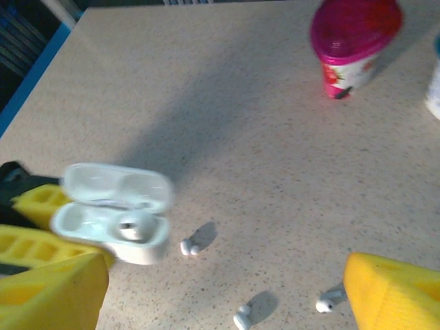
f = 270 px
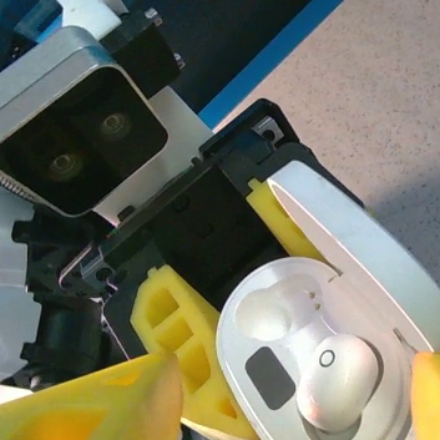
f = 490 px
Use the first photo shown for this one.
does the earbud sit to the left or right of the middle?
Left.

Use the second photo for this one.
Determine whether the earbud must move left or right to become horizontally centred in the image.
Left.

